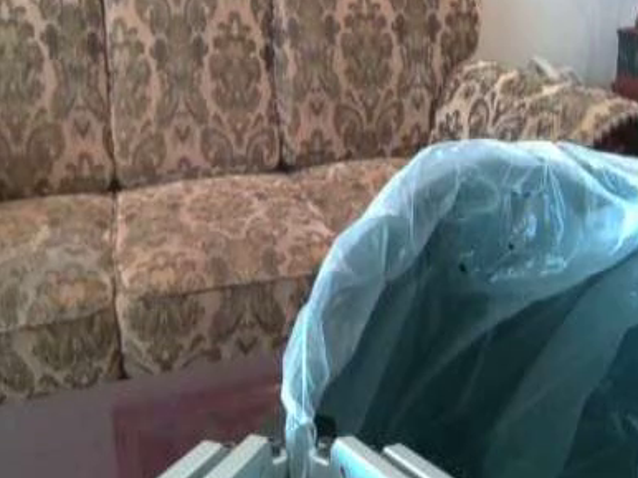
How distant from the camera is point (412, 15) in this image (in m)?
1.854

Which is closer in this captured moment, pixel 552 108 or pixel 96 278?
pixel 96 278

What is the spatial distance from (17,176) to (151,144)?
39.3 centimetres

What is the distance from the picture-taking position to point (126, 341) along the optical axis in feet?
3.710

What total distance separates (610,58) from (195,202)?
6.860 feet

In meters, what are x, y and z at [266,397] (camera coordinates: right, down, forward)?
(-0.079, 0.174, 0.783)

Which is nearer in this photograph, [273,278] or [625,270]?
[625,270]

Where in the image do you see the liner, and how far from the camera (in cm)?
(524, 344), 30.5 cm

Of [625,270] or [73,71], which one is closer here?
[625,270]

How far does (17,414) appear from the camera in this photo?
72.2 centimetres

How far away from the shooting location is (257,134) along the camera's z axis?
1738 mm

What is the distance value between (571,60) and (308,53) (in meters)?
1.398

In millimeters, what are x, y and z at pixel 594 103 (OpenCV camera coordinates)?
(708, -264, 1480)

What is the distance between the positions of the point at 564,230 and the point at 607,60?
105.69 inches

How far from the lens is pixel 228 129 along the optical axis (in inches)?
67.03

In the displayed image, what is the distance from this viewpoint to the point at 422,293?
285 millimetres

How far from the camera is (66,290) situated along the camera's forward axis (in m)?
1.107

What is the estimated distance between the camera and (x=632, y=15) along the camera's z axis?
2595 mm
